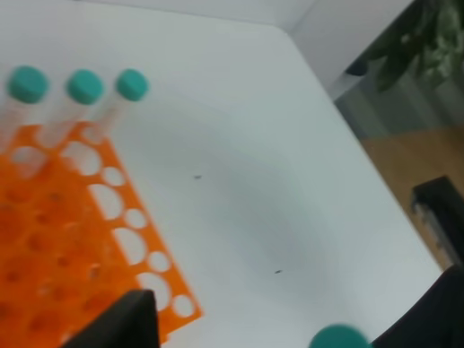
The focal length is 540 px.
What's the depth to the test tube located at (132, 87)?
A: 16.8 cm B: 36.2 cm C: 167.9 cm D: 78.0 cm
B
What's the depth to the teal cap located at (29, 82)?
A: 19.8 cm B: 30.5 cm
B
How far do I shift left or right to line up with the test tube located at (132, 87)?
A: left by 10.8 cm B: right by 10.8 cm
A
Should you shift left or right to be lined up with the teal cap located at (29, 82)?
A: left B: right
A
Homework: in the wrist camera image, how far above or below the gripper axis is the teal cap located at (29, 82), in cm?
Up by 1.3 cm
